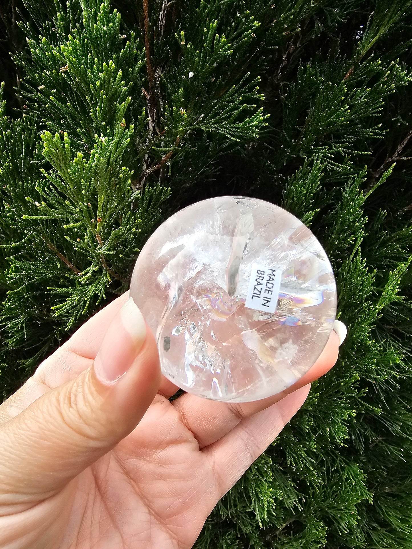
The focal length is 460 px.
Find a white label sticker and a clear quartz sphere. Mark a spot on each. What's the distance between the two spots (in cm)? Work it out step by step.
White label sticker: at (263, 288), depth: about 12.0 cm
Clear quartz sphere: at (235, 299), depth: about 12.2 cm
Offset across the image: about 0.8 cm
Depth offset = 12.2 - 12.0 = 0.2 cm
Distance = sqrt(offset across the image^2 + depth offset^2) = sqrt(0.8^2 + 0.2^2) = 0.8 cm
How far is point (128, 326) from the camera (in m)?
0.106
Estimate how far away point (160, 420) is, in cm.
15.5
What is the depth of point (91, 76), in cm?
13.0
